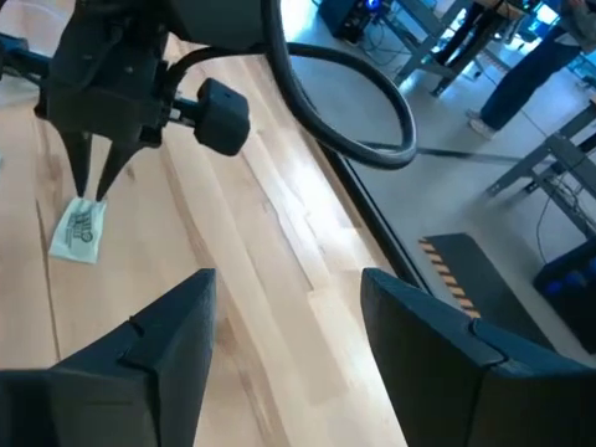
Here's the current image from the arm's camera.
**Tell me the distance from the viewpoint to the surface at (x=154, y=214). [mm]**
360 mm.

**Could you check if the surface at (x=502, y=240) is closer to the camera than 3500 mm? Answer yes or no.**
Yes.

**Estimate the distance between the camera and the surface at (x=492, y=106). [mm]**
Roughly 3444 mm.

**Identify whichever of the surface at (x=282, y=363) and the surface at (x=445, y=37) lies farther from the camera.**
The surface at (x=445, y=37) is further away.

